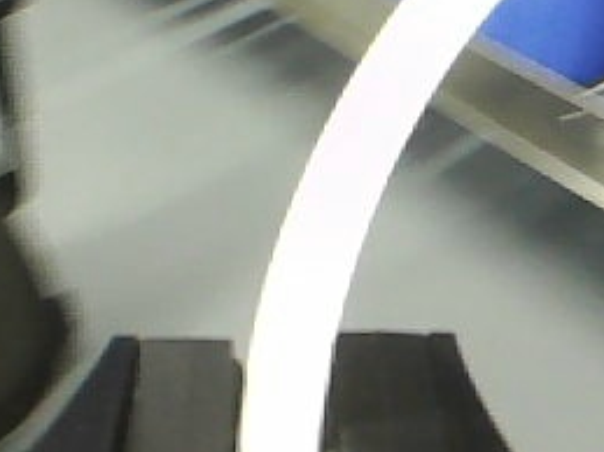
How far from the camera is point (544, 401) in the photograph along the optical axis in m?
1.479

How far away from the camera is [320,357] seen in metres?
0.102

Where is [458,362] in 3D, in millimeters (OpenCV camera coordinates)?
(15, 13, 114)

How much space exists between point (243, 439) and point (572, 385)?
57.24 inches

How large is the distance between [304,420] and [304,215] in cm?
1.8

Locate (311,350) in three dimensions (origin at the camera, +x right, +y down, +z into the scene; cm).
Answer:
(0.1, 1.1, 10.2)

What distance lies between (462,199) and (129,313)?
539 millimetres

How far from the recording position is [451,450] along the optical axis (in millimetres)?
95

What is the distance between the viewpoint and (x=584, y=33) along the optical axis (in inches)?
39.93

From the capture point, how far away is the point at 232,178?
1785 mm

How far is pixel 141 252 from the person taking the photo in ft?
5.435

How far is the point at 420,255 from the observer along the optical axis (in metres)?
1.670

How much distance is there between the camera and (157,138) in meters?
1.870

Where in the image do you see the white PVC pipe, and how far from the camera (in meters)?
(336, 208), 0.106 meters

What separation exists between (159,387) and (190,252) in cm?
155.8
